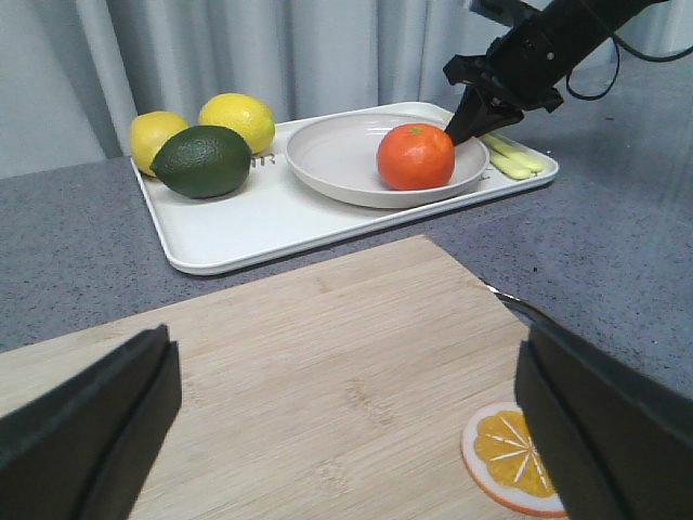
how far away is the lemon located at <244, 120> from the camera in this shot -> 54.2 cm
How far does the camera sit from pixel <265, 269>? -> 39.8 cm
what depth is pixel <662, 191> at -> 49.7 cm
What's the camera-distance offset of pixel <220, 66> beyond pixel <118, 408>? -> 57.1 cm
